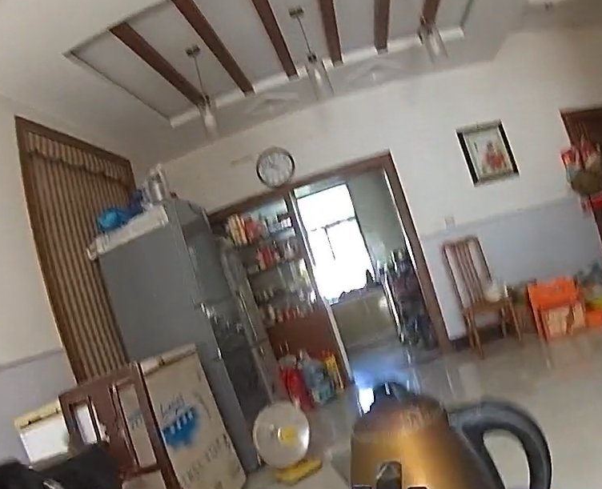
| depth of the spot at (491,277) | 439.4 cm. |
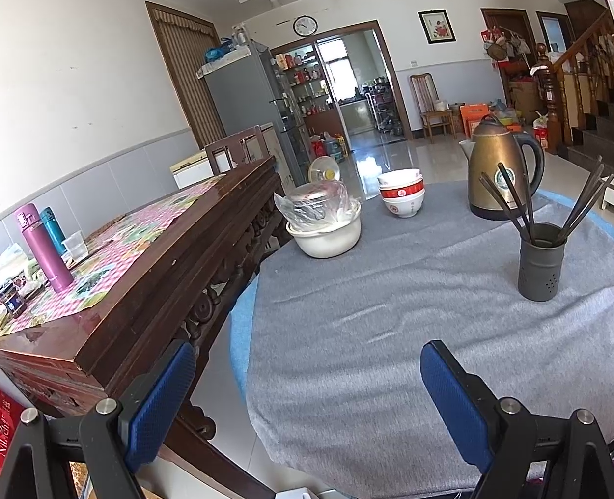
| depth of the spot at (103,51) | 139.6 cm. |
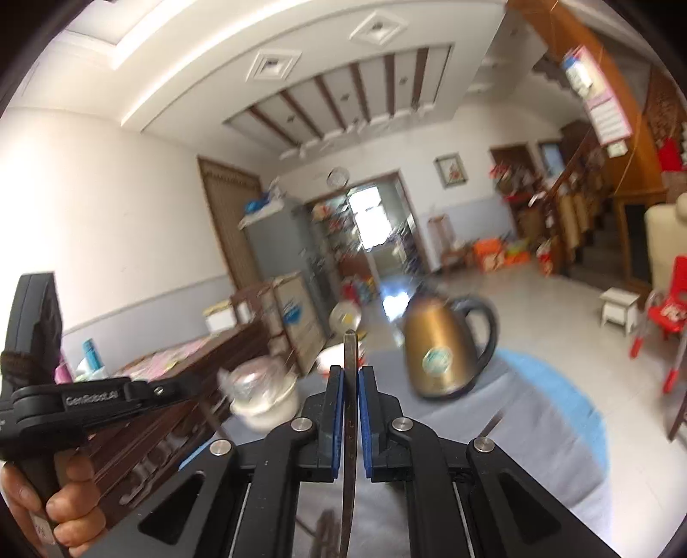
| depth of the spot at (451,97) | 287.9 cm. |
